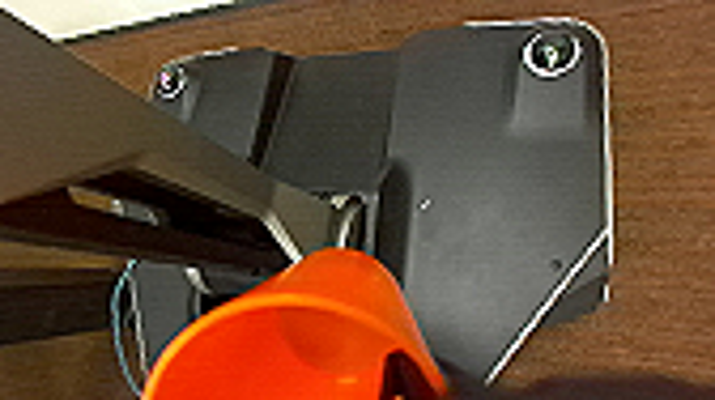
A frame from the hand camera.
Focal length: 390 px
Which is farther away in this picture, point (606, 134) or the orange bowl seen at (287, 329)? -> point (606, 134)
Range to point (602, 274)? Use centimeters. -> 37.4 centimeters
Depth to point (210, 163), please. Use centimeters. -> 22.8 centimeters
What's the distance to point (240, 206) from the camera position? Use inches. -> 10.1 inches
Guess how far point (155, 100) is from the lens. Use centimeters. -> 61.8 centimeters
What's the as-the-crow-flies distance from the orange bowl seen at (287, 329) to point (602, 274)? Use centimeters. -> 33.8 centimeters
